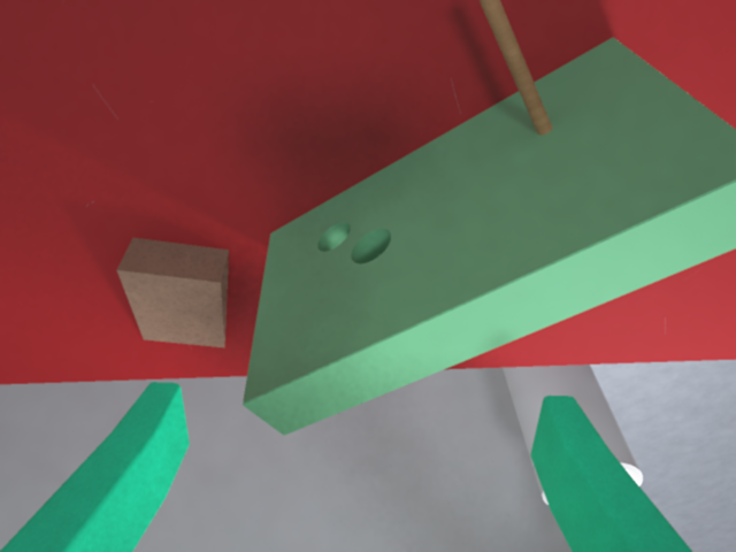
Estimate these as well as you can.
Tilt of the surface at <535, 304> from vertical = 90 deg
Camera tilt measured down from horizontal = 49 deg
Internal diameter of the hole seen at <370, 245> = 0.8 inches
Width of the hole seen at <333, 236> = 0.8 inches
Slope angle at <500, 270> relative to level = 90 deg
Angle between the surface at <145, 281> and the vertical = 71 deg
